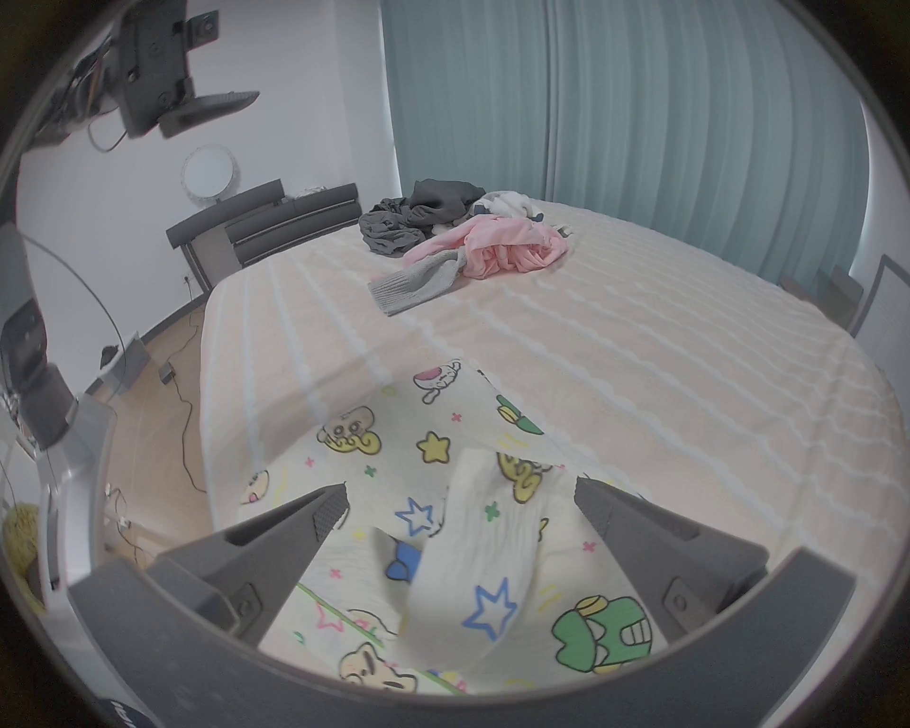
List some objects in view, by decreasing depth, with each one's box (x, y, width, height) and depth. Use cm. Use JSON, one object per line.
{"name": "dark gray garment", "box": [359, 198, 67, 57], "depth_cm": 53.8}
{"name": "white garment", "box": [470, 191, 73, 30], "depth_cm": 49.8}
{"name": "dark gray garment", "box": [407, 179, 78, 49], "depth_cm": 47.5}
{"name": "dark gray garment", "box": [368, 246, 98, 70], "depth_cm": 39.9}
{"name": "pink garment", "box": [403, 215, 165, 64], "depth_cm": 38.4}

